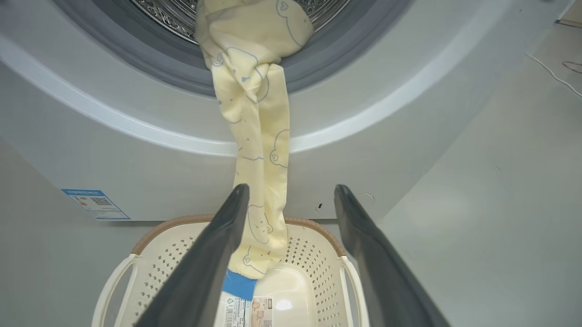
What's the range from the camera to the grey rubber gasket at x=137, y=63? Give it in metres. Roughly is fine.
0.21
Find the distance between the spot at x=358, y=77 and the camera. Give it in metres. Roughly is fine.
0.25
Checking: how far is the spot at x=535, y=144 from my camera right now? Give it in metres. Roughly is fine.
0.77
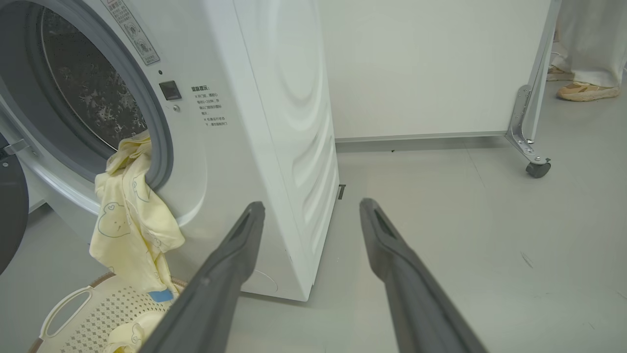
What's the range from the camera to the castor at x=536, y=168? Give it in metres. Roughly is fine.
0.72
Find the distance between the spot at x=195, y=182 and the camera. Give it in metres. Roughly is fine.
0.38
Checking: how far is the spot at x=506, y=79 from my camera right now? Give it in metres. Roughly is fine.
0.78
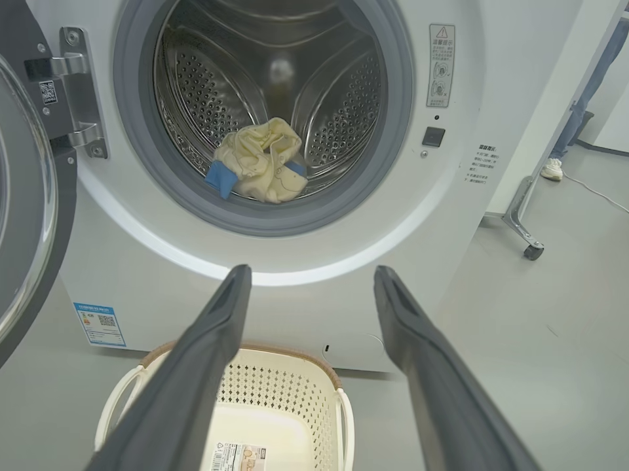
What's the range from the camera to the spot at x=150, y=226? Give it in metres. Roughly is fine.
0.44
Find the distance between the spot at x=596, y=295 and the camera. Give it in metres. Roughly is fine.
0.97
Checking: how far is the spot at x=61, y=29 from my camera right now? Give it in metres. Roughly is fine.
0.30
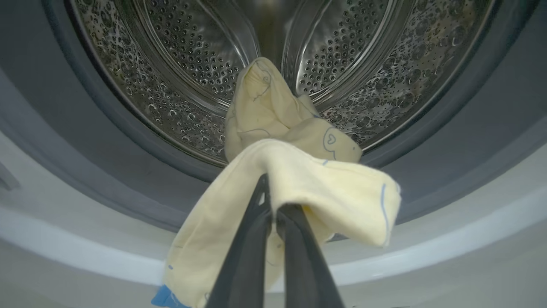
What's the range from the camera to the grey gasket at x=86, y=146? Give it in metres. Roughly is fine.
0.12
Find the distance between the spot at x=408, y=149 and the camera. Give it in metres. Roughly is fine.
0.19
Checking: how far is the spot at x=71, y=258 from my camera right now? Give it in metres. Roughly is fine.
0.17
